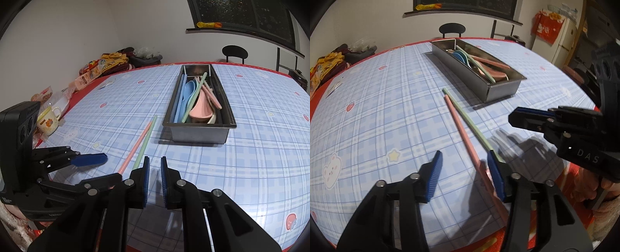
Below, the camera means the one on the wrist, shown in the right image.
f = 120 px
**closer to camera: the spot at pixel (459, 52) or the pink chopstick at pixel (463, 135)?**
pink chopstick at pixel (463, 135)

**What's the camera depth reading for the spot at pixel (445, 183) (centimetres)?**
11.3

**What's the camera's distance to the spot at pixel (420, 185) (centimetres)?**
6.8

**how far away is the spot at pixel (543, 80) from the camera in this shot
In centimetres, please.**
29.5

